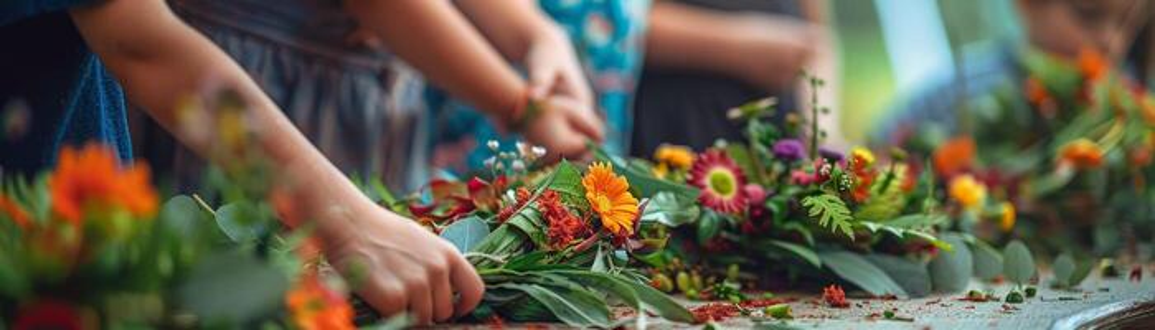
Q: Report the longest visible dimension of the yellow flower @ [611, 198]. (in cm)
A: 6
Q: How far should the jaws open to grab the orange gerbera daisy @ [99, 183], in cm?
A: 6
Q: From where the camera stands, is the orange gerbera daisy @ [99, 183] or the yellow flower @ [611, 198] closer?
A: orange gerbera daisy
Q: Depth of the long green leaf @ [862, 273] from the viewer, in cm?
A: 181
